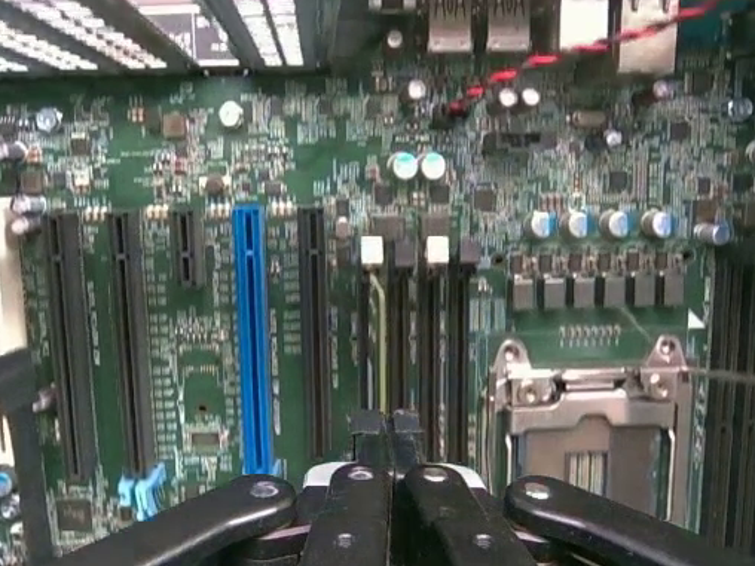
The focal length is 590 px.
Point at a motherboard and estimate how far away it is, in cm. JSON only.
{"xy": [226, 262], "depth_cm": 19.6}
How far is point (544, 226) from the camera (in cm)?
19.1
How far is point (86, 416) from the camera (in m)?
0.197
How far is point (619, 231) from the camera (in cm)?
19.2
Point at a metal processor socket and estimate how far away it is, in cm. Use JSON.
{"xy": [607, 430], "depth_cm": 20.5}
